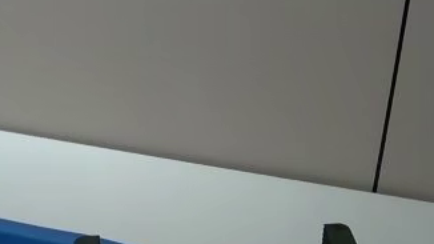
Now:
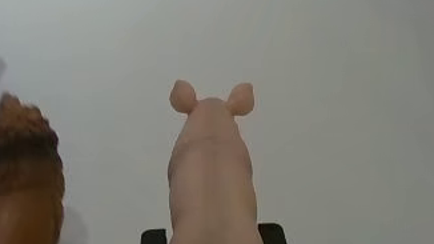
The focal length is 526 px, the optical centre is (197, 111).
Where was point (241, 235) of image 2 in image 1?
out of view
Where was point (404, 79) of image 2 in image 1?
out of view
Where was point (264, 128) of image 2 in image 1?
out of view
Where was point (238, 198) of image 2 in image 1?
out of view
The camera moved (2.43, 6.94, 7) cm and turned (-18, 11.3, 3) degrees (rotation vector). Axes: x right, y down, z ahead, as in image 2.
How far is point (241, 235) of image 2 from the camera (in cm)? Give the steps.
Same point in image 1: out of view, so can't triangulate
Depth ≈ 15.2 cm
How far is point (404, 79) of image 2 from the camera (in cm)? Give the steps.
Same point in image 1: out of view, so can't triangulate
Depth ≈ 35.3 cm
